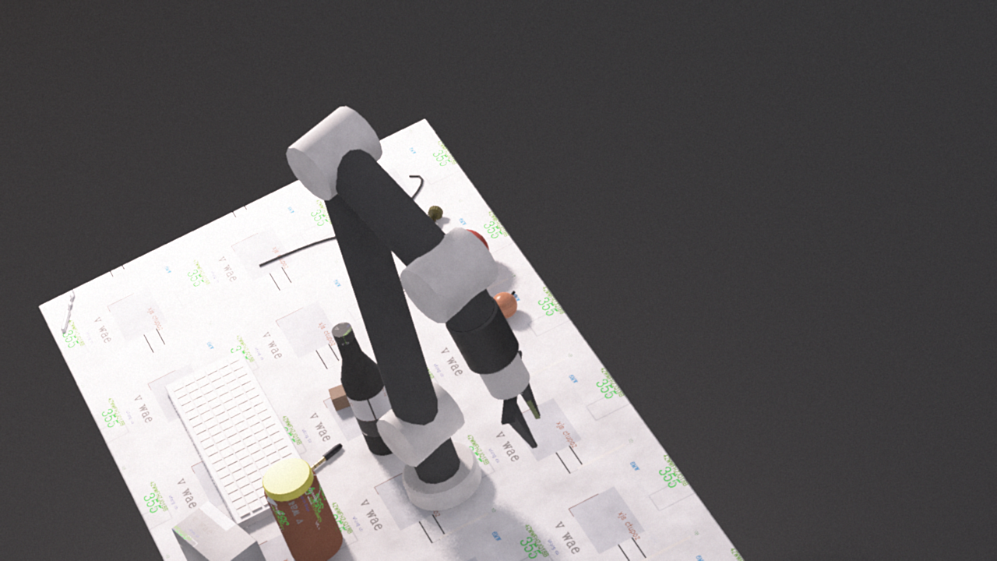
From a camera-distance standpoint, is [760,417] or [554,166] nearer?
[760,417]

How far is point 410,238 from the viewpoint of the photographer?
13.144 ft

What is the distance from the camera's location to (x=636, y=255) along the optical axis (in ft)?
20.359

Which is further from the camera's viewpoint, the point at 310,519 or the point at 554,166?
the point at 554,166

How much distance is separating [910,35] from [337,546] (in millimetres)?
2396

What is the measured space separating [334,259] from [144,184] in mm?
1857

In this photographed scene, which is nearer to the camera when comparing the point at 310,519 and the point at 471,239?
the point at 471,239

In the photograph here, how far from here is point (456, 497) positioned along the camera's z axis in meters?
4.525

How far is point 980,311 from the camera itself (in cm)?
583.9

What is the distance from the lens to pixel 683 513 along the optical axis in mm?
4410

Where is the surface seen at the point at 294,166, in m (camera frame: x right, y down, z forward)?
(-0.264, -0.148, 4.114)

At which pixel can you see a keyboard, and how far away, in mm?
(233, 432), 4754 mm

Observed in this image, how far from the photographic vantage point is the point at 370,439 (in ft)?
15.217

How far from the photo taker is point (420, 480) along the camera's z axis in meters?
4.546

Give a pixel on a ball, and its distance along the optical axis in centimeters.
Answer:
(506,304), 477.9 centimeters

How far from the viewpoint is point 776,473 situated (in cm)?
567.5

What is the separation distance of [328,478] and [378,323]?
429 millimetres

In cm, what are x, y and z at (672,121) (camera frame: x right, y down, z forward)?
(35.5, -32.5, 648.1)

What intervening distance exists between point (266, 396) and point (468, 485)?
0.426m
